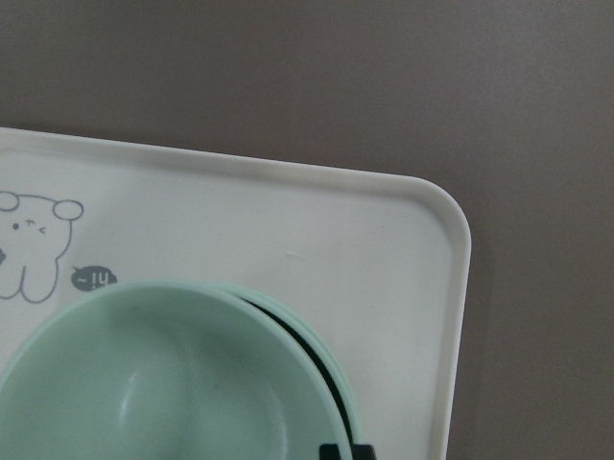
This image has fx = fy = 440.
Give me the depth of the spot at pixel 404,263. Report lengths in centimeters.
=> 23.5 centimeters
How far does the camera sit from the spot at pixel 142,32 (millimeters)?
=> 264 millimeters
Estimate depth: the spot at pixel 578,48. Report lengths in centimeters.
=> 23.7 centimeters
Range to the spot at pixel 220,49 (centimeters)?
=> 25.8 centimeters
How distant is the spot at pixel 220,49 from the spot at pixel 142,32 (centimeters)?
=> 5.0 centimeters
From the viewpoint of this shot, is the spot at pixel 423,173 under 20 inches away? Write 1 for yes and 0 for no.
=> 1
